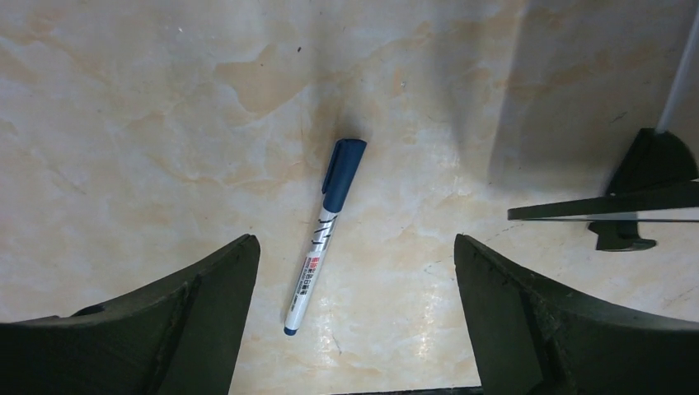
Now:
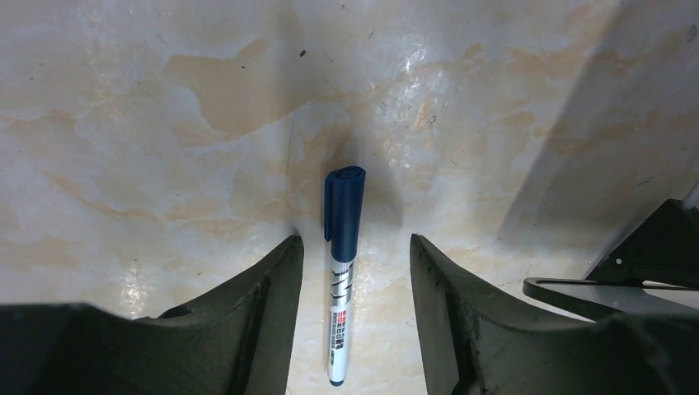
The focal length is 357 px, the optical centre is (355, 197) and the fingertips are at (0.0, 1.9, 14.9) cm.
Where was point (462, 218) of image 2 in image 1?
[449, 166]
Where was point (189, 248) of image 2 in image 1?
[242, 206]
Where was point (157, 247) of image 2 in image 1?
[219, 206]
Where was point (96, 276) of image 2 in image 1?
[182, 233]
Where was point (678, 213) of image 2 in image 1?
[651, 138]
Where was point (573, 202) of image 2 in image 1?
[551, 144]
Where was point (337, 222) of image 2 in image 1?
[335, 179]
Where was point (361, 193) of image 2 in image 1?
[361, 154]
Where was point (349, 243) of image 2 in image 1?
[340, 196]
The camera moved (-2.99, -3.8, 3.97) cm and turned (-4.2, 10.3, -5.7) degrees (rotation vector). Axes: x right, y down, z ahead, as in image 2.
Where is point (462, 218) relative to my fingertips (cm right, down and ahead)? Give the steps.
In image 1: (449, 166)
Lens distortion: small
With the camera's turn undone = (449, 166) rotated by (4.2, -10.3, 5.7) degrees = (387, 147)
Parallax in x = 387 − 462 = -75 px
Pixels from centre = 387 − 355 = 32 px
Depth = (focal length × move right − pixels from centre × move ahead) ÷ parallax = (357 × (-2.99) − 32 × 3.97) ÷ (-75) = (-1067.43 − 127.04) ÷ (-75) = -1194.47 ÷ (-75) = 15.9 cm
Right of the camera = (x − centre x) × depth ÷ focal length = (462 − 355) × 15.9 ÷ 357 = 4.8 cm
Down from the camera = (y − centre y) × depth ÷ focal length = (218 − 197) × 15.9 ÷ 357 = 0.9 cm
From the fingertips = (right, down, depth) − fingertips = (4.8, 0.9, 15.9) − (0.0, 1.9, 14.9) = (4.8, -1.0, 1.0) cm
Between the fingers? maybe
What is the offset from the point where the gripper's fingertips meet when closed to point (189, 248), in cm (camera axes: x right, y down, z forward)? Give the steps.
In image 1: (242, 206)
Lens distortion: small
With the camera's turn undone = (242, 206) rotated by (4.2, -10.3, 5.7) degrees = (167, 164)
Parallax in y = 164 − 248 = -84 px
Pixels from centre = 164 − 197 = -33 px
Depth = (focal length × move down − pixels from centre × move ahead) ÷ parallax = (357 × (-3.8) − (-33) × 3.97) ÷ (-84) = (-1356.6 − (-131.01)) ÷ (-84) = -1225.59 ÷ (-84) = 14.6 cm
Right of the camera = (x − centre x) × depth ÷ focal length = (189 − 355) × 14.6 ÷ 357 = -6.8 cm
Down from the camera = (y − centre y) × depth ÷ focal length = (248 − 197) × 14.6 ÷ 357 = 2.1 cm
From the fingertips = (right, down, depth) − fingertips = (-6.8, 2.1, 14.6) − (0.0, 1.9, 14.9) = (-6.8, 0.2, -0.3) cm
Between the fingers? no
